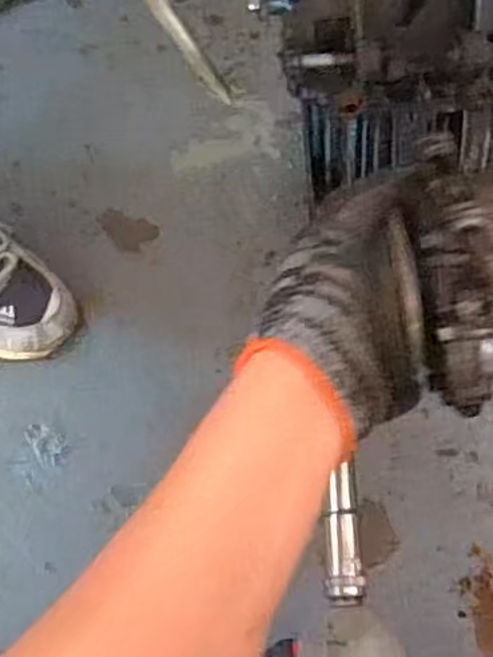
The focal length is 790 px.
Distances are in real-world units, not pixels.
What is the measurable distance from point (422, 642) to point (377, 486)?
12.7 cm

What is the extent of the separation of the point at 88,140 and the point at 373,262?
546 millimetres

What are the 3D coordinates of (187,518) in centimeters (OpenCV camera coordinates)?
(-2.2, 7.3, 31.6)

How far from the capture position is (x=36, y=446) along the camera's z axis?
72.2cm

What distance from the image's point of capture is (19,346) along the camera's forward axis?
0.73 metres

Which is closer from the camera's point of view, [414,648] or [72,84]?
[414,648]

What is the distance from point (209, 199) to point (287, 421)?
507mm

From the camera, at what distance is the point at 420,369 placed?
1.340 ft

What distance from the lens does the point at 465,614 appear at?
0.67m

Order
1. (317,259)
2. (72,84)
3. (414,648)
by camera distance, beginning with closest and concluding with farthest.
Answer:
1. (317,259)
2. (414,648)
3. (72,84)

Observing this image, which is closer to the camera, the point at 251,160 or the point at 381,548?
the point at 381,548

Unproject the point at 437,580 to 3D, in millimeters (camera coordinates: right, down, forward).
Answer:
(160, 209, 679)

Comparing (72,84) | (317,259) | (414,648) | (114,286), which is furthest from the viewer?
(72,84)

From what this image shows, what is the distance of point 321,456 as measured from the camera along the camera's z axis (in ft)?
1.16

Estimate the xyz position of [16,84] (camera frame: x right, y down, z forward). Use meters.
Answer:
(-0.254, -0.269, 0.868)

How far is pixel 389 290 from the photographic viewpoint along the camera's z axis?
395 mm

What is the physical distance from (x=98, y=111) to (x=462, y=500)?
1.795 feet

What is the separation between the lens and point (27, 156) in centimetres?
83.4

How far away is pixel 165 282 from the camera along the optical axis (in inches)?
30.73

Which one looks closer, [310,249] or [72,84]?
[310,249]

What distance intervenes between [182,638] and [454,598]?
1.431ft

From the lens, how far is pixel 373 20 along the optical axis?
1.694ft

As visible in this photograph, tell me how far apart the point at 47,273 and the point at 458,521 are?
0.43m
